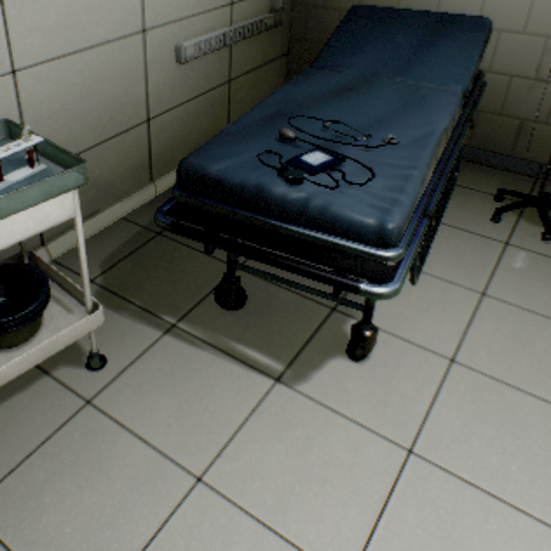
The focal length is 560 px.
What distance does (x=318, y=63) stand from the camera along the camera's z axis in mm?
2770

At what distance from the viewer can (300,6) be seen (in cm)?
383

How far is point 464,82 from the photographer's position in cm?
261

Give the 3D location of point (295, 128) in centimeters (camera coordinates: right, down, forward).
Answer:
(7, -57, 209)

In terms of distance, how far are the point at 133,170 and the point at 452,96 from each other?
1642mm

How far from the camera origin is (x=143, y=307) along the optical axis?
2.46m

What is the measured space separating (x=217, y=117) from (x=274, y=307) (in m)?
1.58

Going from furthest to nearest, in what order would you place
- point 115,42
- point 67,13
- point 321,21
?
point 321,21 → point 115,42 → point 67,13

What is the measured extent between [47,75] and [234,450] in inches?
66.3

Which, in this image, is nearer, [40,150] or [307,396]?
[40,150]

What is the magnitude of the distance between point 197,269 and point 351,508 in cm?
127

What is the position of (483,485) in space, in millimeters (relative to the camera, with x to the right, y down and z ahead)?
(626, 633, 1988)

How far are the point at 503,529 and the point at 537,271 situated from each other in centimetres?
144

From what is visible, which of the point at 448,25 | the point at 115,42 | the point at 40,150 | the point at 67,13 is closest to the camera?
the point at 40,150

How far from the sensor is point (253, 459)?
195 cm

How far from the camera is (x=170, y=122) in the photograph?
3115 mm

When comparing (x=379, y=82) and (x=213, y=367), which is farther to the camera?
(x=379, y=82)

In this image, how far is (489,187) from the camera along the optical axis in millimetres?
3606

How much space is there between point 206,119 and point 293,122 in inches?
56.0

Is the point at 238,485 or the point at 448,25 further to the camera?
the point at 448,25

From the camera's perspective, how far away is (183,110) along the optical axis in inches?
126

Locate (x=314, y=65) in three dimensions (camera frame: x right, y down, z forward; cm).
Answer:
(19, -107, 277)

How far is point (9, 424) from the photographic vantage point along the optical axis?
1930 millimetres
